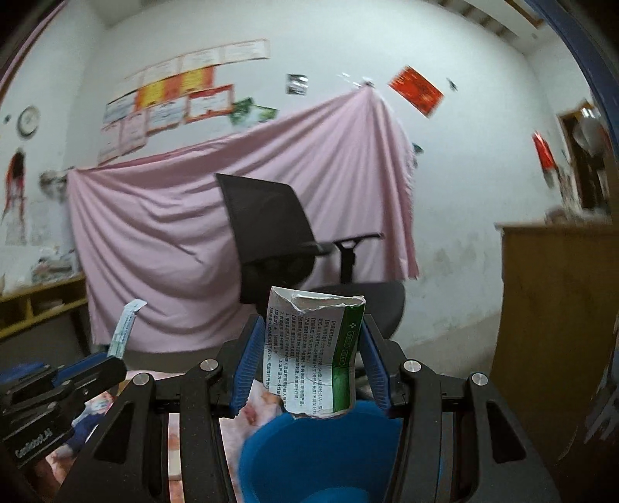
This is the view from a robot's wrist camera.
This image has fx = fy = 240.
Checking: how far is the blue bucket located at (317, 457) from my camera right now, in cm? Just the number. 31.9
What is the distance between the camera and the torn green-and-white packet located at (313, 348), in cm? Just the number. 11.2
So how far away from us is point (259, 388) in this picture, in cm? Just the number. 38.4
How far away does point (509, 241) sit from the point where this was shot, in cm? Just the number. 43.4
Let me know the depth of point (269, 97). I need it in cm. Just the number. 105.4
